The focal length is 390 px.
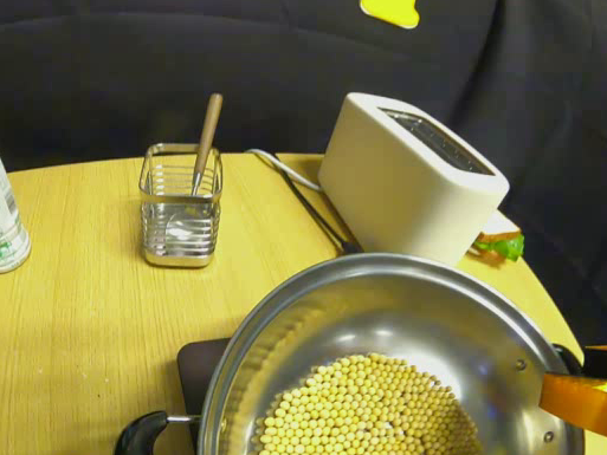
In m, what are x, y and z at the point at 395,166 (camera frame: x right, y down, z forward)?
(0.100, -0.075, 0.392)

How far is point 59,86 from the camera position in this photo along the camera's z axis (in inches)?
18.26

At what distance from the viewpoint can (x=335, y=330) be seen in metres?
0.257

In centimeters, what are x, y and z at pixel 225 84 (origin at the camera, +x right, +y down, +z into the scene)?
(-11.0, -27.5, 58.8)

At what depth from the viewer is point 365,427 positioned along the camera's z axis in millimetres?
221

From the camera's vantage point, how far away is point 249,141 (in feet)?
2.201

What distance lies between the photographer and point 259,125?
2.154 ft

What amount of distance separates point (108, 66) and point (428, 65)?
596 millimetres

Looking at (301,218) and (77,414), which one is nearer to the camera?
(77,414)

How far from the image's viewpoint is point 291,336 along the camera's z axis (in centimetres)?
22.9

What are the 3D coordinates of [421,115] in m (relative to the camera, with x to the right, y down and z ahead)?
(0.170, -0.176, 0.485)

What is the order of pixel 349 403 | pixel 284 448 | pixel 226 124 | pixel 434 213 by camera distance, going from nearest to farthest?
pixel 284 448 < pixel 349 403 < pixel 434 213 < pixel 226 124

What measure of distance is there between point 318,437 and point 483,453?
0.468 ft

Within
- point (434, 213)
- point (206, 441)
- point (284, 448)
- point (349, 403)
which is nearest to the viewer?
point (206, 441)

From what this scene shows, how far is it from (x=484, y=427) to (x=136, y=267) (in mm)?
366

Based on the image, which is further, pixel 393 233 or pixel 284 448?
pixel 393 233

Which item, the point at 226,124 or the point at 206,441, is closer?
the point at 206,441

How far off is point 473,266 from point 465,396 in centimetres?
27.0

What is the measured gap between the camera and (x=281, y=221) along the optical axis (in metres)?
0.473

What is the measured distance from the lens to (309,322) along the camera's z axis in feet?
0.782

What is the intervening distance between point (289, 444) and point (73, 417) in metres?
0.167

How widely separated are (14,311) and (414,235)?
1.333 feet

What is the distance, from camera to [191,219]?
13.45 inches
